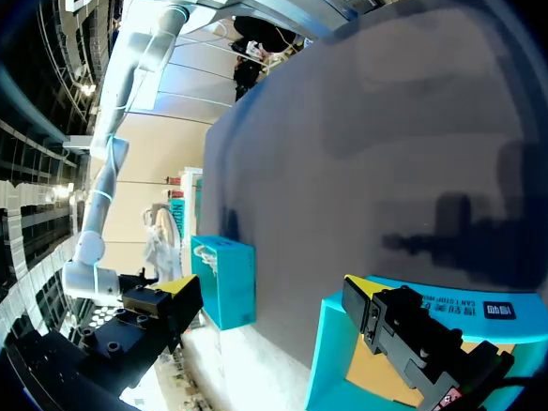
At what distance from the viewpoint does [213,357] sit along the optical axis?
11.911ft

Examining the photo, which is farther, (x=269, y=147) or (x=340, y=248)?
(x=269, y=147)

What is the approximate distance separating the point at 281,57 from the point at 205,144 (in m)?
1.549

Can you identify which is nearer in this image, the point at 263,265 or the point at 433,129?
the point at 433,129

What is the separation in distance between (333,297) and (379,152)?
26.9 cm

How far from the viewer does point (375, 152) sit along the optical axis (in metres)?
0.336

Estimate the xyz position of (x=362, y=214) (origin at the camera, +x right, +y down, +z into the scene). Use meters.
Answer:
(0.172, 0.018, 0.358)

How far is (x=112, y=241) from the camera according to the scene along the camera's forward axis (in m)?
1.851

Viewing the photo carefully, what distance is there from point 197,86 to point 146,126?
0.860 metres

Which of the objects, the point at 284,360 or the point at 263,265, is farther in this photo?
the point at 284,360

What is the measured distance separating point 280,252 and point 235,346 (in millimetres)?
3080

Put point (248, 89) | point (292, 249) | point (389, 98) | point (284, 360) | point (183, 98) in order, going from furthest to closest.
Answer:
point (248, 89), point (183, 98), point (284, 360), point (292, 249), point (389, 98)

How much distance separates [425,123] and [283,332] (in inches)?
25.39

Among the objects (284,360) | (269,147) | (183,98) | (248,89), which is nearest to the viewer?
(269,147)

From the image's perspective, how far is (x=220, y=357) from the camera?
127.73 inches

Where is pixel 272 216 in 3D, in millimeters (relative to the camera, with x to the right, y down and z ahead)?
(-4, 32, 589)

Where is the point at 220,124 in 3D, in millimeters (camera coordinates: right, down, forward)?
(-288, -442, 992)

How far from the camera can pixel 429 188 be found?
0.252m

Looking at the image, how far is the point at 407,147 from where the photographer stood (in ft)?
0.923

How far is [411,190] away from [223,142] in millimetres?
861

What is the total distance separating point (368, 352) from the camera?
295 mm

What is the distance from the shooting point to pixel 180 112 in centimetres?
202.6

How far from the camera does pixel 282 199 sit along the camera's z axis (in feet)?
1.818
